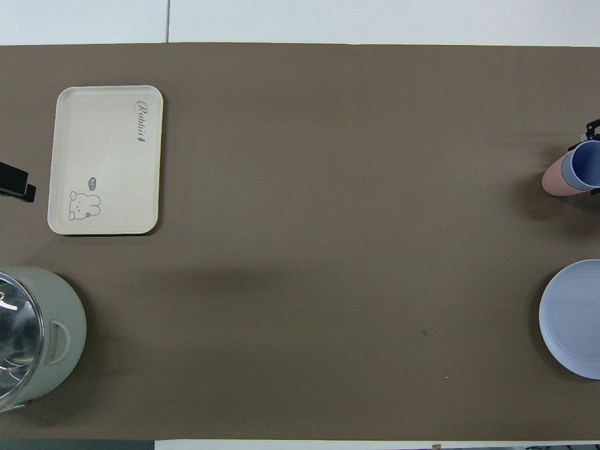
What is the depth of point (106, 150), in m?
0.875
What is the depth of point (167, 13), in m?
0.914
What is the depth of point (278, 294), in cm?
84.4
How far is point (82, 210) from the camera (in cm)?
85.7
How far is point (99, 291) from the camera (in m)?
0.841
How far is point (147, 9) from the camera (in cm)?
91.5
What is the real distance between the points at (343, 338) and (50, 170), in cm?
67.9
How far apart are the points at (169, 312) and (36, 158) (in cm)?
42.5
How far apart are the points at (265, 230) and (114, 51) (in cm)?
49.9
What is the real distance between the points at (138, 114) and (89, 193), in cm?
18.8
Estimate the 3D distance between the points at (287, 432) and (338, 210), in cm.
43.7
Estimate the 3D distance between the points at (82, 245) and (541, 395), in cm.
94.0
